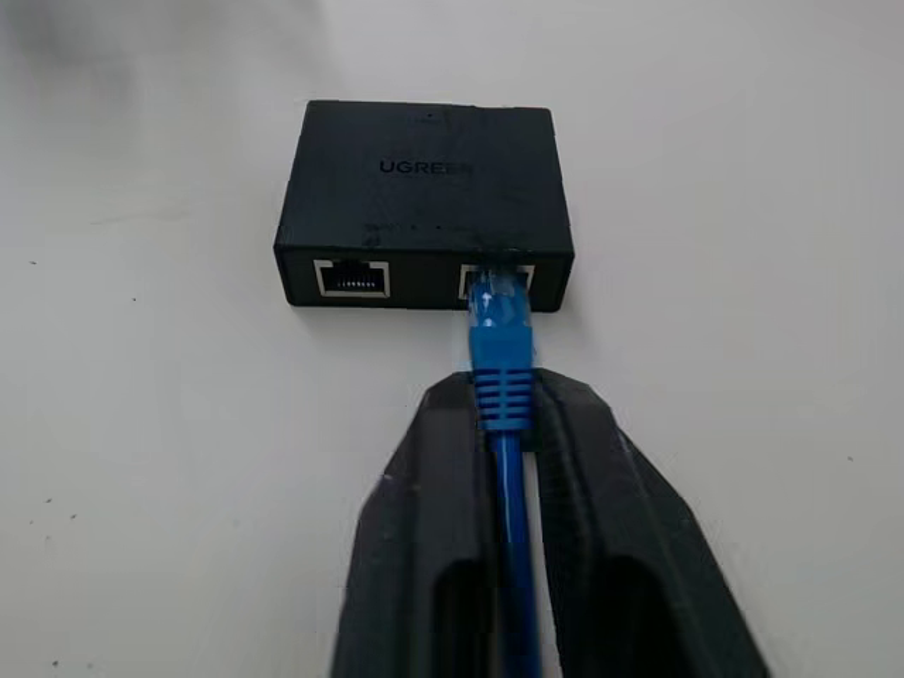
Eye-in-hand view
1. Report the depth value at the small black box. Measure in inches. No need to be exact.
About 4 inches
2. Determine the physical width of the small black box. Measure in inches. No need to be exact.
About 2 inches
